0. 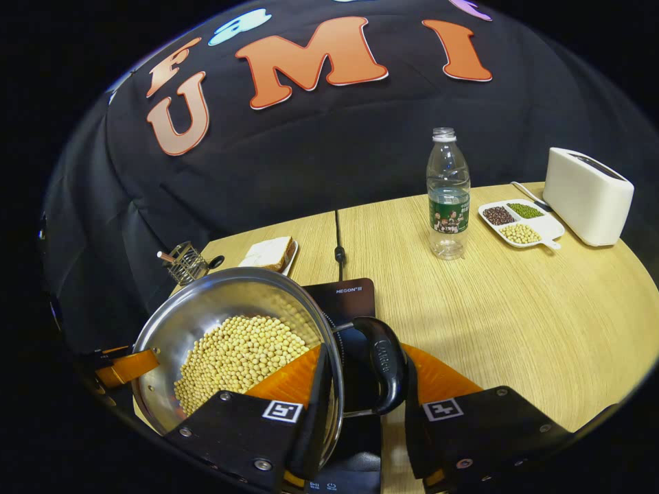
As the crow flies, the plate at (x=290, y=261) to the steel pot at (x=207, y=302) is 20 centimetres.
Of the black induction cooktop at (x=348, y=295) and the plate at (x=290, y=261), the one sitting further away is the plate.
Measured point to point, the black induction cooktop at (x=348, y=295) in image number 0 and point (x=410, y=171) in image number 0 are 46 centimetres apart.
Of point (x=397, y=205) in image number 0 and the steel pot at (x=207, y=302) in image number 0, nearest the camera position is the steel pot at (x=207, y=302) in image number 0.
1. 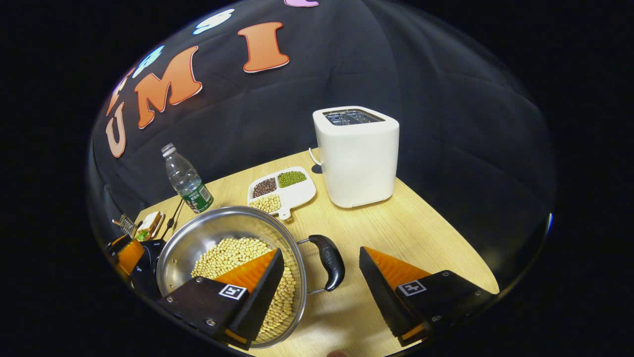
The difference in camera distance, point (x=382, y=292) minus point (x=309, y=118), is -48 centimetres.
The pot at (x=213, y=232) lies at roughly 23 centimetres from the camera.
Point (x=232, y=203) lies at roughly 36 centimetres from the camera.
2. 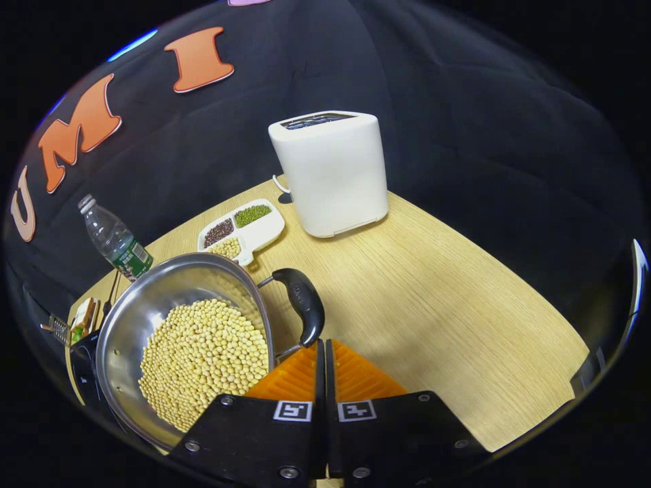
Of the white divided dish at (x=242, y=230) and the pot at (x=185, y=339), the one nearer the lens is the pot.
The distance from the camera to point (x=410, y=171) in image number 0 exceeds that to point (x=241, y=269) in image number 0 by 32 centimetres.
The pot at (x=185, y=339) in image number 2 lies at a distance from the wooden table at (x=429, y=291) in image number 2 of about 27 centimetres.
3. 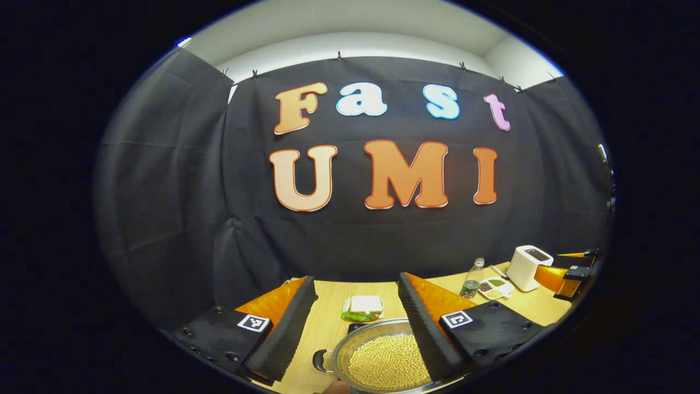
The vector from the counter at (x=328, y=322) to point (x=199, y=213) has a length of 73 centimetres.
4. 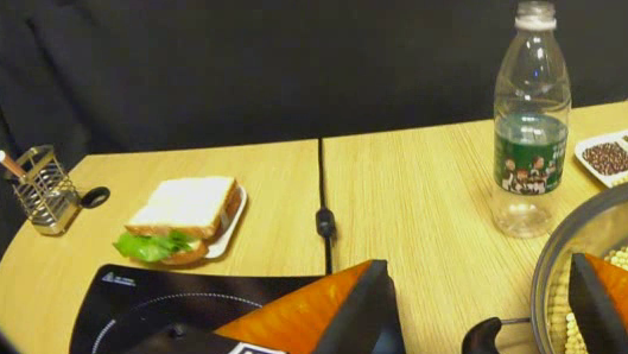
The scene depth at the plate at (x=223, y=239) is 39 centimetres.
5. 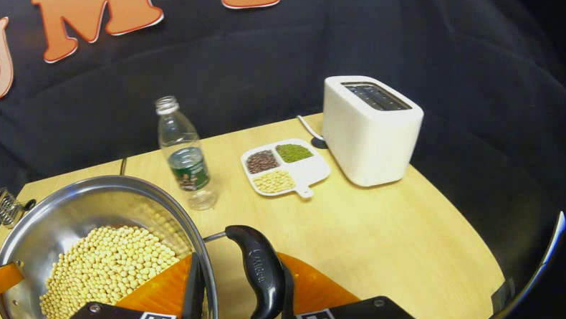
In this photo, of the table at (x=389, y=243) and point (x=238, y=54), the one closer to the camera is the table at (x=389, y=243).
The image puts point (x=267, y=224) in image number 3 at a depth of 74 centimetres.
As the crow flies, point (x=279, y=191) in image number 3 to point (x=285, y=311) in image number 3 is 69 centimetres.
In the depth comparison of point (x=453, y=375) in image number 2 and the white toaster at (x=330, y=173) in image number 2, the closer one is point (x=453, y=375) in image number 2.
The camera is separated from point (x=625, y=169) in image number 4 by 30 centimetres.
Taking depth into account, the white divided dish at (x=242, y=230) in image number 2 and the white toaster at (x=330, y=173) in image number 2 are 19 centimetres apart.
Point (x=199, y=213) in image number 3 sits 56 centimetres from the camera.
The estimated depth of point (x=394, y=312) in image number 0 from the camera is 27 centimetres.
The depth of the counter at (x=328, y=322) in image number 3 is 47 centimetres.
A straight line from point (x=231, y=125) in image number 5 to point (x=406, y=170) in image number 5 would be 50 centimetres long.
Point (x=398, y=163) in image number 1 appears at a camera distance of 63 centimetres.
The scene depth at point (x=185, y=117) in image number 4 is 67 centimetres.
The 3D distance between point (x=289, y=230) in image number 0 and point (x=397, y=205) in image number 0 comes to 29 centimetres.
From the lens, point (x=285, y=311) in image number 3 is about 7 centimetres away.
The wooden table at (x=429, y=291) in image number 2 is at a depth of 18 centimetres.
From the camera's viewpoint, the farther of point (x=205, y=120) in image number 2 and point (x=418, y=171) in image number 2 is point (x=418, y=171) in image number 2.
